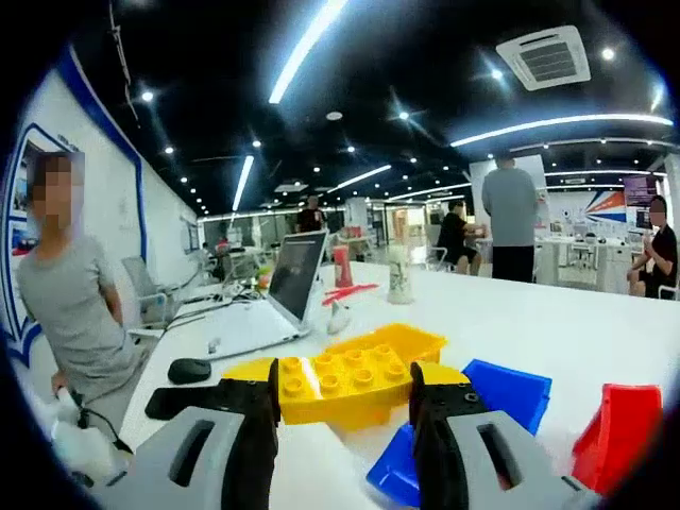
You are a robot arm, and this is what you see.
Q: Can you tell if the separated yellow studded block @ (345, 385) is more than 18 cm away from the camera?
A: No.
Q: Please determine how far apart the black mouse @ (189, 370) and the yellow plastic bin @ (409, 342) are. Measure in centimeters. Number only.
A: 39.5
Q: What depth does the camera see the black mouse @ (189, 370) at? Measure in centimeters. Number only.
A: 30.1
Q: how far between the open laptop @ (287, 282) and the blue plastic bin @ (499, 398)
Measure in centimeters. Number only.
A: 59.6
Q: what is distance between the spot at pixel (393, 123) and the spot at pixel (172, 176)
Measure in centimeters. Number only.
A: 442.7
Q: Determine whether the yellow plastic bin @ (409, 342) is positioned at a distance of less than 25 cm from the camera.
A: No.
